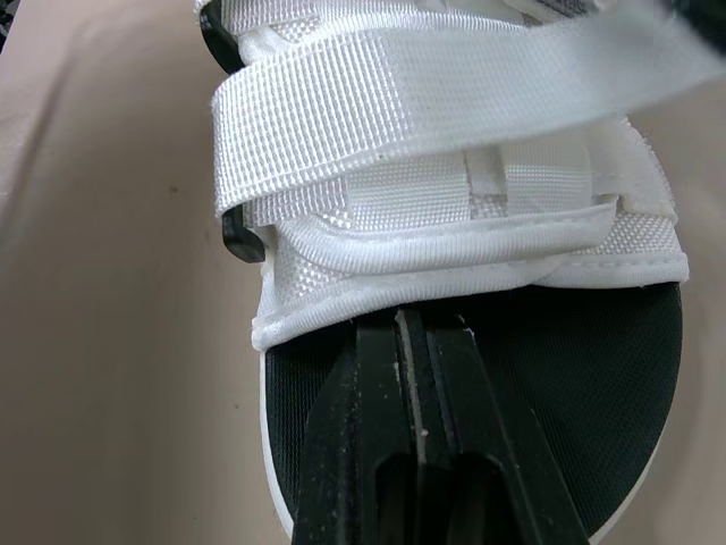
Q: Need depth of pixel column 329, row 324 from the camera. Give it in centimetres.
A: Somewhere near 8.4 centimetres.
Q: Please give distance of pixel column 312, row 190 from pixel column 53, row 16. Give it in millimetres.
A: approx 273 millimetres
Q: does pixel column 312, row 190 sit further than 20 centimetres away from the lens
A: Nope
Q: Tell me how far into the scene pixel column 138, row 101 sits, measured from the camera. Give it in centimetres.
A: 20.7 centimetres.
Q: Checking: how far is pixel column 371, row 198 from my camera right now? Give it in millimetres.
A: Somewhere near 81 millimetres.
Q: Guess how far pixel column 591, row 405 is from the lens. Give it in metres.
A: The camera is 0.090 metres from pixel column 591, row 405.
